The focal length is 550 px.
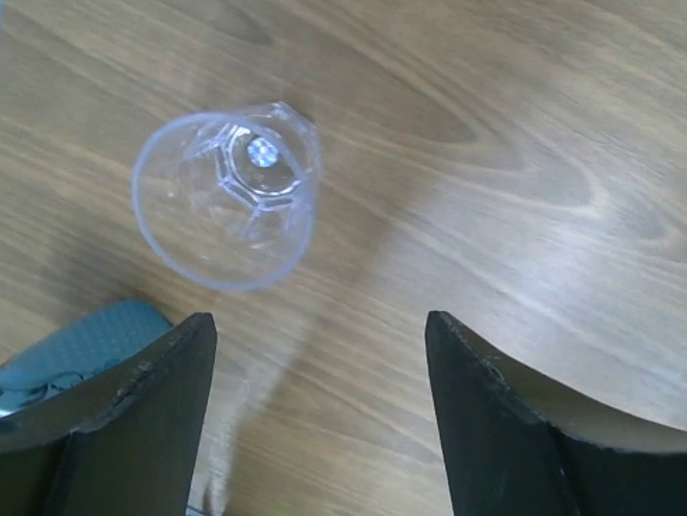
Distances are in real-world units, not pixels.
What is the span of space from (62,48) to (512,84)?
0.642 ft

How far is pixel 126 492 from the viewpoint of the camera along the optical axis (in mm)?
85

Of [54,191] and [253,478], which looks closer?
[54,191]

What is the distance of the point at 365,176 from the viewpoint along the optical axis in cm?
24.9

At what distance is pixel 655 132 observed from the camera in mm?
226

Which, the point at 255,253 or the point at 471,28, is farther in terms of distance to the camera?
the point at 255,253

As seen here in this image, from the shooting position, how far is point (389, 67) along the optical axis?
0.747ft

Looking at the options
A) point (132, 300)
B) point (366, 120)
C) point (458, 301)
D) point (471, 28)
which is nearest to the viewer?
point (471, 28)

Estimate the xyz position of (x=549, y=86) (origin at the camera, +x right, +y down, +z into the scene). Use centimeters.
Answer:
(8.2, -6.9, 22.3)

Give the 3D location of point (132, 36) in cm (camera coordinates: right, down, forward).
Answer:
(-9.2, -9.6, 23.5)

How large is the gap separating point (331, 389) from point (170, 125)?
160mm

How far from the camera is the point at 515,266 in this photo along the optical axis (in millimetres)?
258

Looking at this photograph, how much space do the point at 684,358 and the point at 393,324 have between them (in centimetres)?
13.9

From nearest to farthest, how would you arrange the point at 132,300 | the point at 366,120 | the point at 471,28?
the point at 471,28 < the point at 366,120 < the point at 132,300

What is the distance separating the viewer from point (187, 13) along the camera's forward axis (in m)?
0.228

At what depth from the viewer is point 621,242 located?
24.7cm

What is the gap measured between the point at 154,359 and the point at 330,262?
0.166 meters

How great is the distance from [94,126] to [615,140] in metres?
0.231

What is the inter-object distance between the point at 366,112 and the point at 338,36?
3.3cm

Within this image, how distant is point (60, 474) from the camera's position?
0.064m

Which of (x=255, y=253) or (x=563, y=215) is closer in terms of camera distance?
(x=563, y=215)

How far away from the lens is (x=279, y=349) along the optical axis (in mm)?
296

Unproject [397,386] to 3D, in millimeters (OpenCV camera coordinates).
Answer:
(29, 69, 296)
